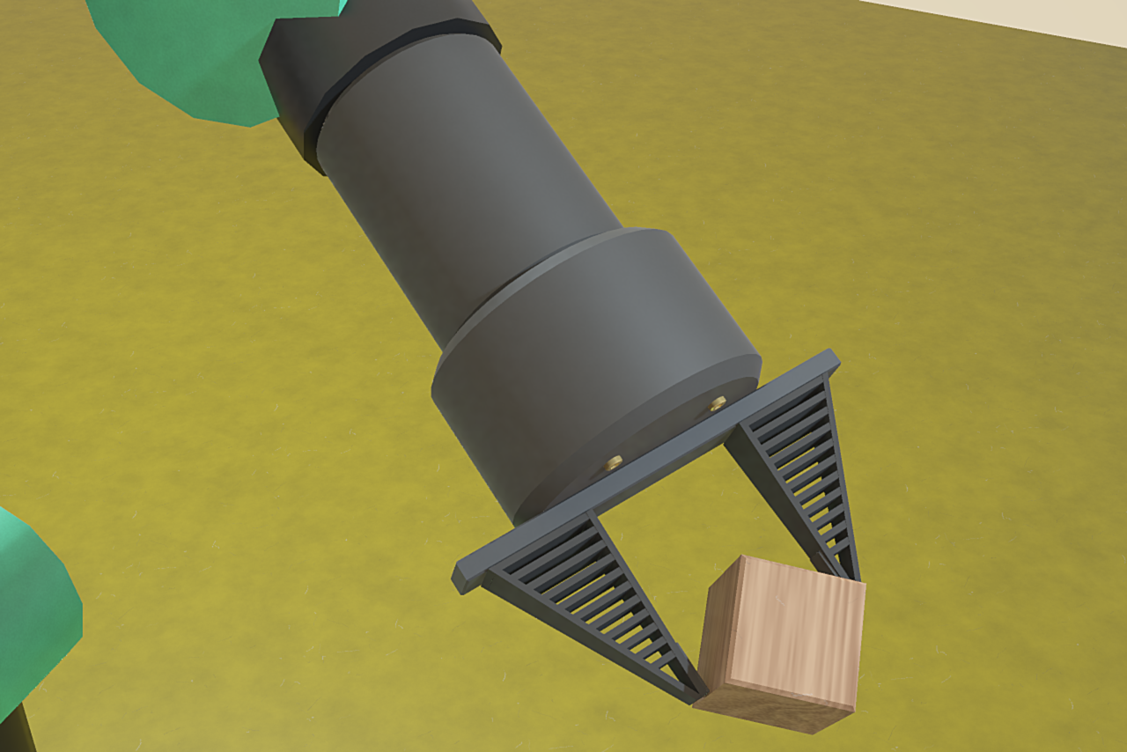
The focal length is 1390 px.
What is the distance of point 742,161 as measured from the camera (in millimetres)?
3534

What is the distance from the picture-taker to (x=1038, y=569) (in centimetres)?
224.3

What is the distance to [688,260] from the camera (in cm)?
37.8

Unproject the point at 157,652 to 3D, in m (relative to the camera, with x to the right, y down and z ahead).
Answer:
(-0.607, 0.412, 2.072)

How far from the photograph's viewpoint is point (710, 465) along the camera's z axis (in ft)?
8.09

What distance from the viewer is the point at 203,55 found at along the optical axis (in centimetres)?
40.6

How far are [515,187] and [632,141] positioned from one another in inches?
130.60

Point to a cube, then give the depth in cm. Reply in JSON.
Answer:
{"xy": [781, 645], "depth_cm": 34.5}

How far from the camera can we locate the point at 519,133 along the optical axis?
380mm

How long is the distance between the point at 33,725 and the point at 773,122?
98.85 inches

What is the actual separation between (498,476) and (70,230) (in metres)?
3.06

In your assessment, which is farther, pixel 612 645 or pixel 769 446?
pixel 769 446

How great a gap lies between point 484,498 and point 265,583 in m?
0.40

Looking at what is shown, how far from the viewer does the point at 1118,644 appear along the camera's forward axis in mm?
2102

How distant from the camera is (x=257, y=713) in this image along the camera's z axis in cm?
197.2

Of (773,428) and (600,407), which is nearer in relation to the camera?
(600,407)

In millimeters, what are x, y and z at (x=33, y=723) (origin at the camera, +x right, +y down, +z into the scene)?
(-746, 489, 1953)

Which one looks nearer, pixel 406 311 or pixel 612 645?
pixel 612 645
